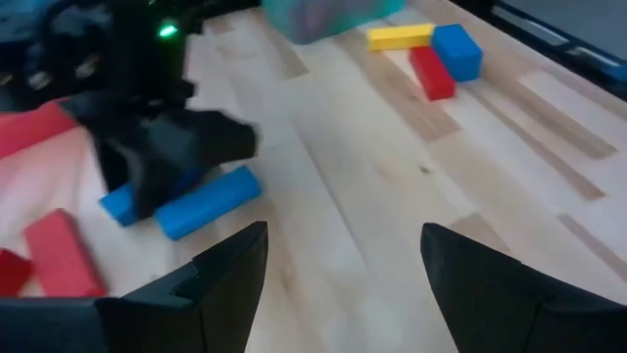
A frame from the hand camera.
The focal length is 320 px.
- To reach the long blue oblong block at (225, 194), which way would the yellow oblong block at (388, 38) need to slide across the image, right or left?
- left
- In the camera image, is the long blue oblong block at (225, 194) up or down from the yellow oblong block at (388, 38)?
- down
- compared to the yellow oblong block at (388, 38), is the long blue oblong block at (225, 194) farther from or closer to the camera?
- closer
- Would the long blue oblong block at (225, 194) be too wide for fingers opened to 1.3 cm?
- yes
